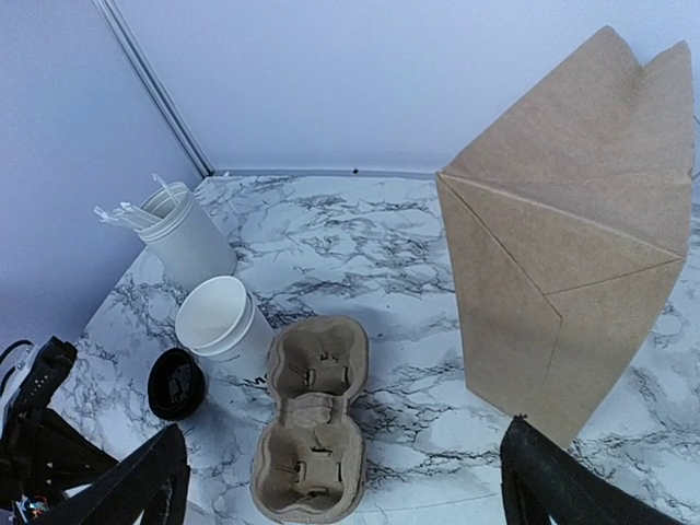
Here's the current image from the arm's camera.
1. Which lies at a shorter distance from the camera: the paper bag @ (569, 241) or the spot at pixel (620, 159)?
In the comparison between the paper bag @ (569, 241) and the spot at pixel (620, 159), the closer to the camera is the paper bag @ (569, 241).
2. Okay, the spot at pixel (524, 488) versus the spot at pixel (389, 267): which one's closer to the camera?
When the spot at pixel (524, 488) and the spot at pixel (389, 267) are compared by distance to the camera, the closer is the spot at pixel (524, 488).
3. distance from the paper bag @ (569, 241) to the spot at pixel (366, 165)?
Measured point to point, the paper bag @ (569, 241) and the spot at pixel (366, 165) are 57.0 cm apart.
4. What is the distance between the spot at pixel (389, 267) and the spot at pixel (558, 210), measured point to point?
The distance of the spot at pixel (389, 267) from the spot at pixel (558, 210) is about 36.5 cm.
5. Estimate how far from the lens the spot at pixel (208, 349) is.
The scene depth at the spot at pixel (208, 349) is 34.1 cm.
